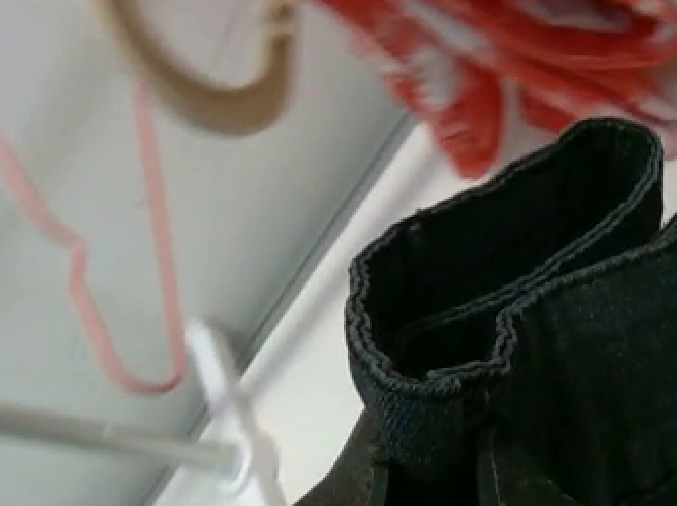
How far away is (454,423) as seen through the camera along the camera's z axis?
110mm

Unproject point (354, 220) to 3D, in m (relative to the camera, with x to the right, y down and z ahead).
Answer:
(0.016, -0.027, 0.697)

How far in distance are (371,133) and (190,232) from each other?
0.189m

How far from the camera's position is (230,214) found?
2.492ft

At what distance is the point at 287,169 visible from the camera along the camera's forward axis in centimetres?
74.5

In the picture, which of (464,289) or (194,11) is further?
(194,11)

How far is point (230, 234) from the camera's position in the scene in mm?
772

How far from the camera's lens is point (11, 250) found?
2.374 ft

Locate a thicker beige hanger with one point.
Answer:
[218,120]

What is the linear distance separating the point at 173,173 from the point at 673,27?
0.456 meters

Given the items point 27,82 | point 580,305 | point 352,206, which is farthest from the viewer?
point 352,206

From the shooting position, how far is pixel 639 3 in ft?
1.196

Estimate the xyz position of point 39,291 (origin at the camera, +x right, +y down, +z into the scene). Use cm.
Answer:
(-26.5, 3.6, 75.6)

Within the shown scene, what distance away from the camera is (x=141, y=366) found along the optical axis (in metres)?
0.844

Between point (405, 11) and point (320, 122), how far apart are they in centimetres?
35.2

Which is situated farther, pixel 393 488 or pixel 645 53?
pixel 645 53

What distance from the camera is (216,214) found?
29.75 inches

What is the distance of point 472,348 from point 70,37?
1.833 feet
